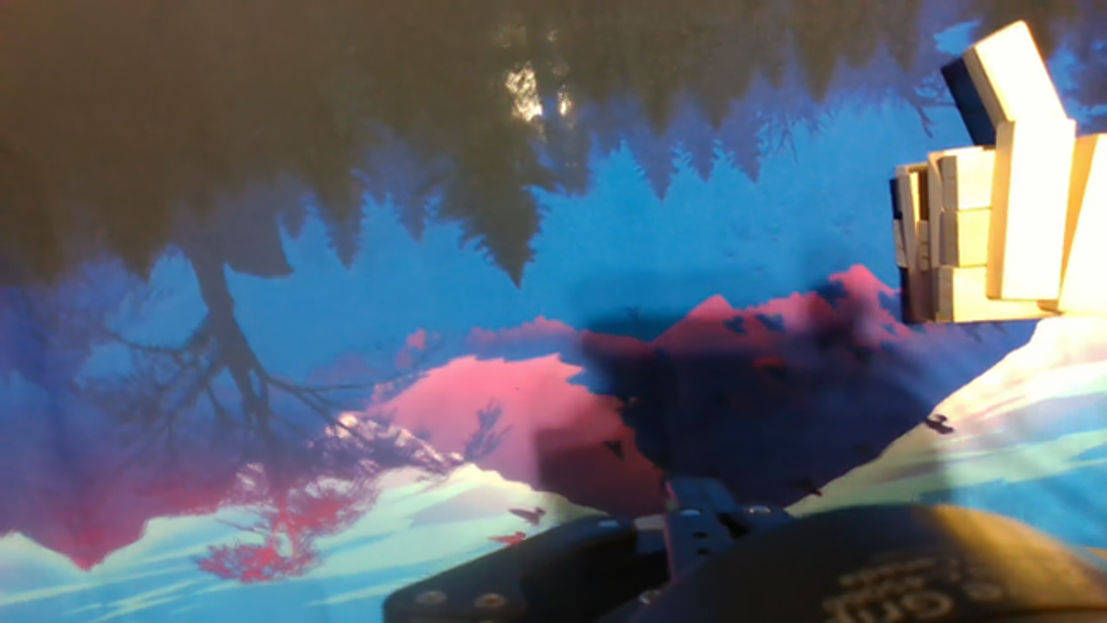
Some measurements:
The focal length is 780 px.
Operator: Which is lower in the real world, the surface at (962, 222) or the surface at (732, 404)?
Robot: The surface at (732, 404).
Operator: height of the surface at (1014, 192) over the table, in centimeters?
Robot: Around 8.5 centimeters.
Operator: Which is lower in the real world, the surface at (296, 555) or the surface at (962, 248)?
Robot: The surface at (296, 555).
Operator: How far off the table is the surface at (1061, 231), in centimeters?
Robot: Around 8.4 centimeters.
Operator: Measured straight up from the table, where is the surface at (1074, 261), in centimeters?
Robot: Around 8.3 centimeters.
